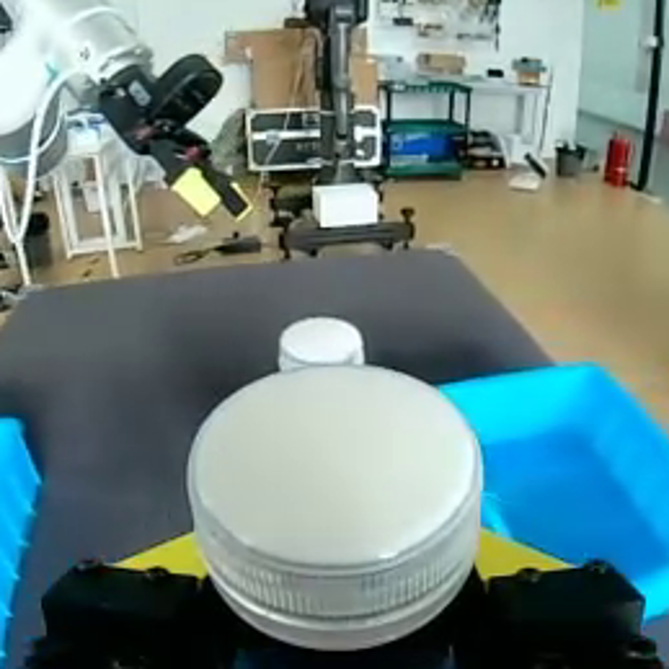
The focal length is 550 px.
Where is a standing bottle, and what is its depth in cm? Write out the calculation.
Location: (324, 342)
Edge pixels: (280, 345), (363, 339)
Apparent size = √((363 - 280)² + (345 - 339)²) = 83 px
True size ≈ 3.9 cm
Depth = focal length × true size / apparent size = 550 × 3.9 / 83 = 25.8 cm
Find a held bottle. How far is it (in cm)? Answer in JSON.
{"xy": [339, 504], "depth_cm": 7.1}
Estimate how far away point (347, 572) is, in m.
0.065
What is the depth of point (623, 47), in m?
3.766
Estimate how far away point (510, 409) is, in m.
0.455
